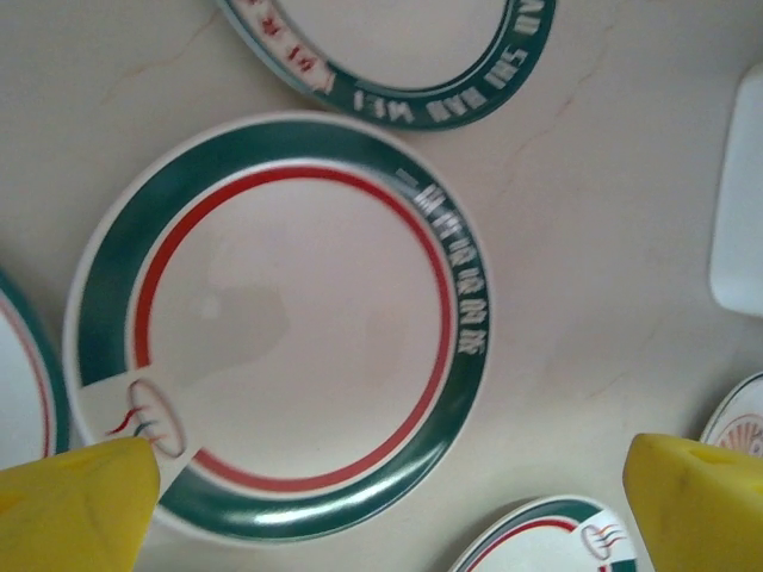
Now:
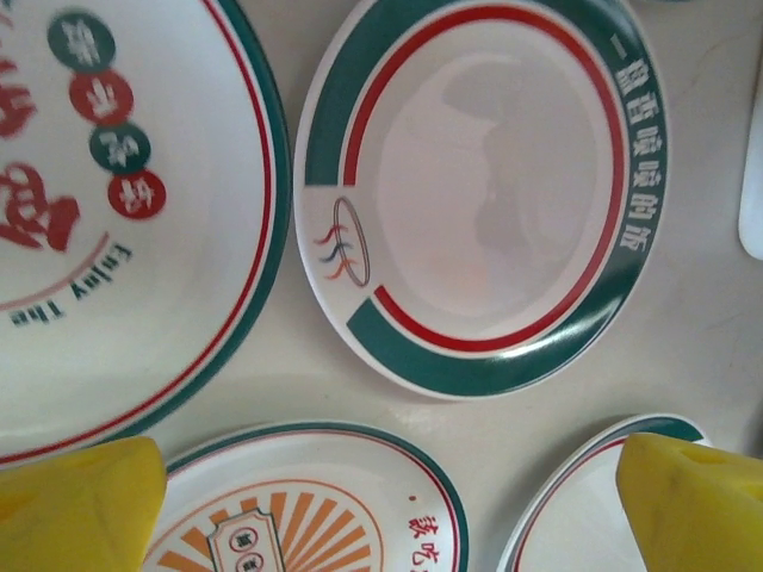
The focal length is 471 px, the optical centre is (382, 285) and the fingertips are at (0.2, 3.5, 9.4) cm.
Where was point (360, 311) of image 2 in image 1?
[177, 482]
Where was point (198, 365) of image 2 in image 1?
out of view
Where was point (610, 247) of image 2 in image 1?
[450, 355]
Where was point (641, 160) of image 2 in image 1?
[461, 269]
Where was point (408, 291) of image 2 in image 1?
[236, 445]
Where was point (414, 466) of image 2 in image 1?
out of view
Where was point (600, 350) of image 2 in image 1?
[469, 449]
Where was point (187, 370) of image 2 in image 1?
out of view
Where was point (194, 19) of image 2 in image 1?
out of view
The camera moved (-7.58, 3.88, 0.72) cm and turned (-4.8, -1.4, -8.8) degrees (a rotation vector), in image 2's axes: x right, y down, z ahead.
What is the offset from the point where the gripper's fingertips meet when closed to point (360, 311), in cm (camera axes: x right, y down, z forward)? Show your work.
In image 1: (177, 482)
Lens distortion: small
With the camera's turn undone = (177, 482) rotated by (4.8, 1.4, 8.8) degrees = (172, 404)
Disparity in x = 172 - 360 = -188 px
Pixels from centre = 172 - 382 = -210 px
Depth = (focal length × move right - pixels from centre × move ahead) / disparity = (471 × (-7.58) - (-210) × 0.72) / (-188) = (-3570.18 - (-151.2)) / (-188) = -3418.98 / (-188) = 18.2 cm
Right of the camera = (x - centre x) × depth / focal length = (360 - 382) × 18.2 / 471 = -0.9 cm
Down from the camera = (y - centre y) × depth / focal length = (311 - 285) × 18.2 / 471 = 1.0 cm
From the fingertips = (right, down, depth) - fingertips = (-0.9, 1.0, 18.2) - (0.2, 3.5, 9.4) = (-1.1, -2.5, 8.8) cm
Between the fingers? no
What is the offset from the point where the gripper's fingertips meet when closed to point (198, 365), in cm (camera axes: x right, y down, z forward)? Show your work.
In image 1: out of view, so can't triangulate
Estimated depth ≈ 15.7 cm
Right of the camera = (x - centre x) × depth / focal length = (198 - 382) × 15.7 / 471 = -6.1 cm
Down from the camera = (y - centre y) × depth / focal length = (365 - 285) × 15.7 / 471 = 2.7 cm
From the fingertips = (right, down, depth) - fingertips = (-6.1, 2.7, 15.7) - (0.2, 3.5, 9.4) = (-6.3, -0.8, 6.3) cm
Between the fingers? no
